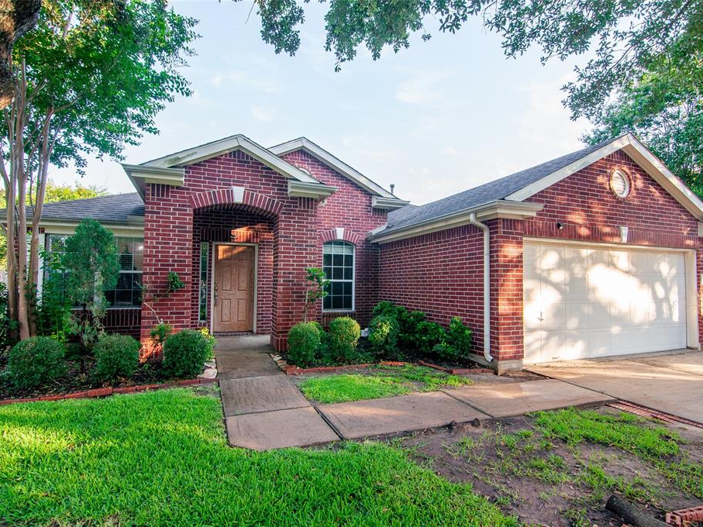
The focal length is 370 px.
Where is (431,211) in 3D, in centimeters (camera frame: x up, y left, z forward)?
(140, -216, 991)

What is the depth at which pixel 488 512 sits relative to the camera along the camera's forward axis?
2477 mm

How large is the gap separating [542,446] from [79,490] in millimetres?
3934

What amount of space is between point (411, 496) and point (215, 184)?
6.31 metres

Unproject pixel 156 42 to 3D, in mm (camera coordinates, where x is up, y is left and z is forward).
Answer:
(4671, 4122, 7826)

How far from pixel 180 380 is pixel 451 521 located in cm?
466

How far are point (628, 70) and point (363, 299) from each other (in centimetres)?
794

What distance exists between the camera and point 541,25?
655cm

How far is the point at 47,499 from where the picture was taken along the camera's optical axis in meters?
2.60

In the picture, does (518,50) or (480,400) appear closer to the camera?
(480,400)

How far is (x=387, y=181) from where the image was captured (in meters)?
16.5

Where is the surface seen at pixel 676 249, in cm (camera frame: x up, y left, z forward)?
(32, -766, 852)

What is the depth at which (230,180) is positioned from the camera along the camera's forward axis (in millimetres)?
7247

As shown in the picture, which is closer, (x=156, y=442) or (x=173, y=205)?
(x=156, y=442)

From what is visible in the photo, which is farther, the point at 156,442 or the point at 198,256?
the point at 198,256

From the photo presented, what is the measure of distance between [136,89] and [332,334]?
639 cm

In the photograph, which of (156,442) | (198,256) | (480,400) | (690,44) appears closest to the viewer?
(156,442)

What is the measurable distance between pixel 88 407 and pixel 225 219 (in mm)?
5991

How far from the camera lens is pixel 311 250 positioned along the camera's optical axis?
7.76 metres

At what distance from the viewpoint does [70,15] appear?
22.1 feet

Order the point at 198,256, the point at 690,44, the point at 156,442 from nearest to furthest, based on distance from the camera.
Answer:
1. the point at 156,442
2. the point at 690,44
3. the point at 198,256

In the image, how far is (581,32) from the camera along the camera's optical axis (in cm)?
638

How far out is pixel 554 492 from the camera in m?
2.78
